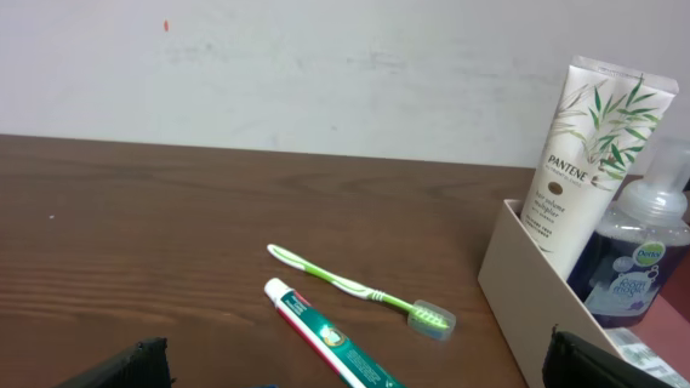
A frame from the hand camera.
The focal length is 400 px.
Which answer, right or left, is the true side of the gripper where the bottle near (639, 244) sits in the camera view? right
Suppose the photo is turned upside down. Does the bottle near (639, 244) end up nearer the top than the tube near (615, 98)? yes
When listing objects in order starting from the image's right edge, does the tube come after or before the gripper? before
